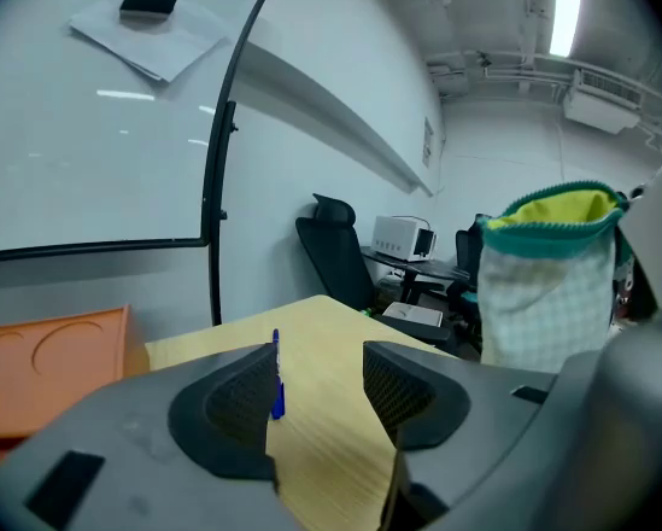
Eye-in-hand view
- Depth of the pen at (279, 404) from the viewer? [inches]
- 6.1 inches.
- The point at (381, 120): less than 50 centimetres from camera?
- No.
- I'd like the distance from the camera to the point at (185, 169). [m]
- 0.263 metres.
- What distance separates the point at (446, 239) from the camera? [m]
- 2.346 metres.
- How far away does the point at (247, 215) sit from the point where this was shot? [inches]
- 26.9 inches.
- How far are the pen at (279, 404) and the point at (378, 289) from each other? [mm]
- 1669 millimetres.
